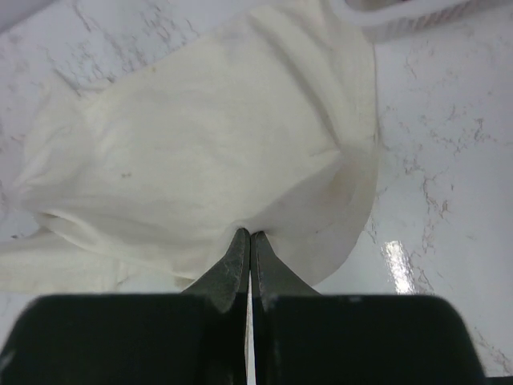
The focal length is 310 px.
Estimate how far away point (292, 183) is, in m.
0.395
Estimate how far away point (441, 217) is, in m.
0.335
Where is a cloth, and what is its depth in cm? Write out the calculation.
Pixel: (246, 130)
Edges: (183, 48), (190, 278)
Span in the image = sqrt((190 - 183)^2 + (278 - 48)^2) = 230 px
Real span: about 34.0 cm
Depth = focal length * real span / span in the image = 310 * 34.0 / 230 = 45.8 cm
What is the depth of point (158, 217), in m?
0.458
